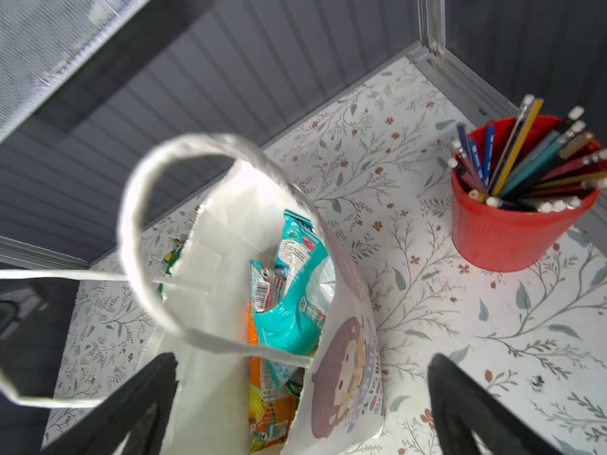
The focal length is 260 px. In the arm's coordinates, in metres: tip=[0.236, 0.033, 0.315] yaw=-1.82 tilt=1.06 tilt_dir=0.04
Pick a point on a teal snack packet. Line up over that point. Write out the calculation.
Teal snack packet: at (293, 311)
Spot straight below the gripper: (406, 373)
Error right in the image ≈ -0.081 m
Error up in the image ≈ 0.053 m
Image right, in the arm's axes = (cos(yaw), sin(yaw)) = (cos(-1.82), sin(-1.82)) = (-0.247, -0.969)
Image up, in the arm's axes = (-sin(yaw), cos(yaw)) = (0.969, -0.247)
Move = error right * image right + error up * image up = -0.081 * (-0.247, -0.969) + 0.053 * (0.969, -0.247) = (0.071, 0.065) m
Target = tip + move = (0.236, 0.033) + (0.071, 0.065) = (0.307, 0.098) m
Length of the move = sqrt(0.071^2 + 0.065^2) = 0.096 m
Lined up already (within 0.02 m)? 0.096 >= 0.02, so no
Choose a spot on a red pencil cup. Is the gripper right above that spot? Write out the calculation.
Red pencil cup: at (503, 232)
Spot straight below the gripper: (406, 373)
Error right in the image ≈ 0.126 m
Error up in the image ≈ 0.108 m
Image right, in the arm's axes = (cos(yaw), sin(yaw)) = (cos(-1.82), sin(-1.82)) = (-0.247, -0.969)
Image up, in the arm's axes = (-sin(yaw), cos(yaw)) = (0.969, -0.247)
Move = error right * image right + error up * image up = 0.126 * (-0.247, -0.969) + 0.108 * (0.969, -0.247) = (0.074, -0.149) m
Target = tip + move = (0.236, 0.033) + (0.074, -0.149) = (0.310, -0.116) m
Length of the move = sqrt(0.074^2 + (-0.149)^2) = 0.166 m
Lined up (within 0.02 m)? 0.166 >= 0.02, so no
